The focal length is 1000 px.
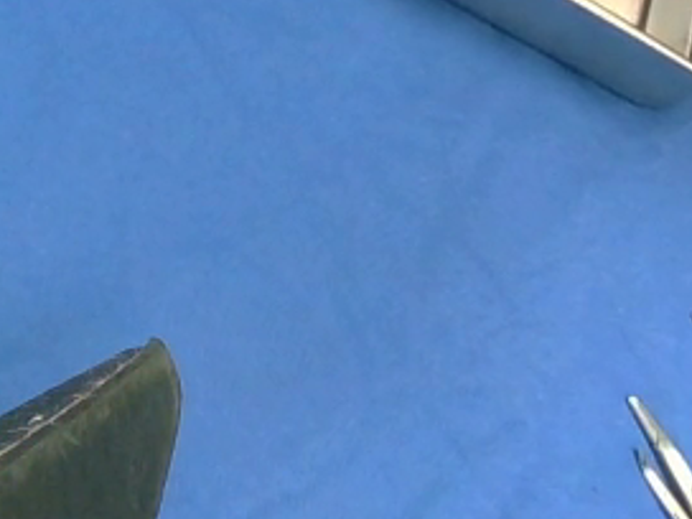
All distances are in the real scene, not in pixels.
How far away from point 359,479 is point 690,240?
0.180 m

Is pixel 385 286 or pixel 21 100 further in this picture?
pixel 385 286

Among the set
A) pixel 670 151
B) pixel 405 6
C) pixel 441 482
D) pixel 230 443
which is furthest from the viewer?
pixel 670 151

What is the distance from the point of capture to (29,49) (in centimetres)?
32.4

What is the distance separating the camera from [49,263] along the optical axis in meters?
0.310

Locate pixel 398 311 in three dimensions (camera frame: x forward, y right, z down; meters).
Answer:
(0.349, 0.019, 0.018)

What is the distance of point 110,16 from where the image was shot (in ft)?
1.105

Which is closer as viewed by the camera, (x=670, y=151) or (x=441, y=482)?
(x=441, y=482)

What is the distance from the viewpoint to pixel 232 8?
354 millimetres

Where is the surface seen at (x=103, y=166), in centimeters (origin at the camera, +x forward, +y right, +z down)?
(32.3, -7.5, -2.9)

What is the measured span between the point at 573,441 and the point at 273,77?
6.69 inches

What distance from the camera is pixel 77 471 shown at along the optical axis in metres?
0.119

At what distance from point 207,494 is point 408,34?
184 millimetres

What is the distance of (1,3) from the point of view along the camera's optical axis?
0.324 meters

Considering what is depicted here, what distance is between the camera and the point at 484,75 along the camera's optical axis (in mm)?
387

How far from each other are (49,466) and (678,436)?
12.49 inches

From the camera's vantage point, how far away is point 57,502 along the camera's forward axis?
11.3 centimetres

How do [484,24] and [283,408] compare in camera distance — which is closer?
[283,408]

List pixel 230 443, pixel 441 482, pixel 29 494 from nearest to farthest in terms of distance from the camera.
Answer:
pixel 29 494 < pixel 230 443 < pixel 441 482

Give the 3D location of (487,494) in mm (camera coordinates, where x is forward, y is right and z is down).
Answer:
(343, 49, 81)

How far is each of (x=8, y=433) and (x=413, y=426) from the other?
0.238m

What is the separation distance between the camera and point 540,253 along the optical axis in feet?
1.237
